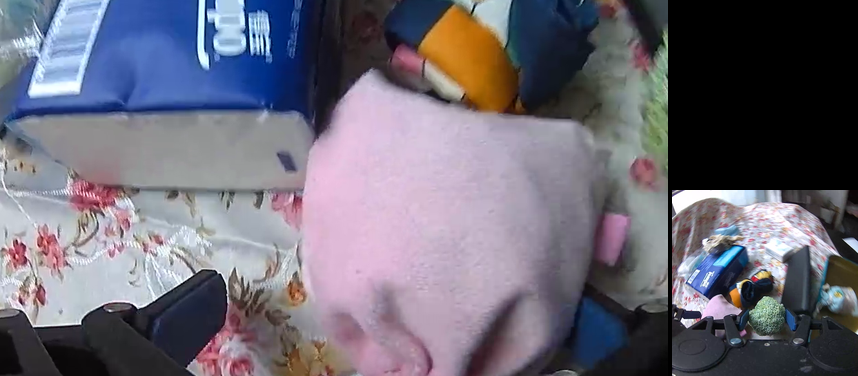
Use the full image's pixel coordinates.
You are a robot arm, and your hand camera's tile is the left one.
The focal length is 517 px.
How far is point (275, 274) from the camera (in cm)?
16.4
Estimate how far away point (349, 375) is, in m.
0.150
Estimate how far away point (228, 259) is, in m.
0.165
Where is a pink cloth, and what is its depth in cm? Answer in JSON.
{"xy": [439, 218], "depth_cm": 11.6}
